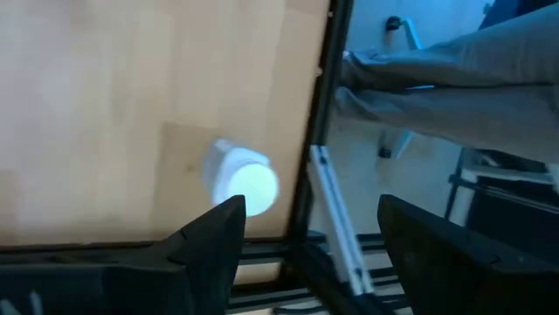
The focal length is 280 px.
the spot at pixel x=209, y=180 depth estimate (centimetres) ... 25
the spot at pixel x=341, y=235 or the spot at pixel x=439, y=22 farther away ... spot at pixel x=439, y=22
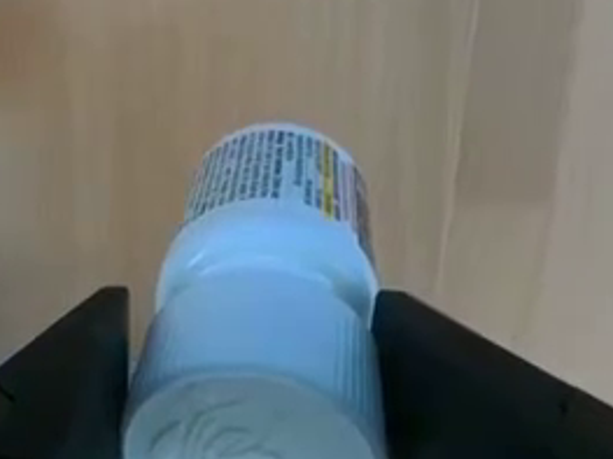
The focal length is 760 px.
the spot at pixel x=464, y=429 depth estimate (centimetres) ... 8
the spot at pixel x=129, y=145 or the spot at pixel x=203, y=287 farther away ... spot at pixel x=129, y=145
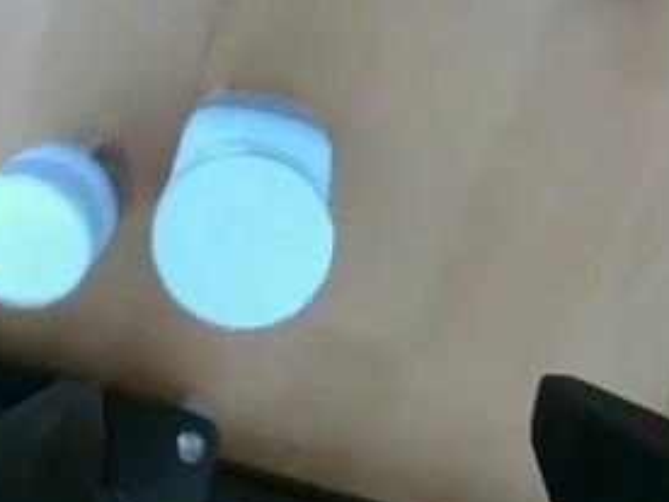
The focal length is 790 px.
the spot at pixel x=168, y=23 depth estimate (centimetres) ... 23
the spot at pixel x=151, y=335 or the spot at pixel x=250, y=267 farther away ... spot at pixel x=151, y=335
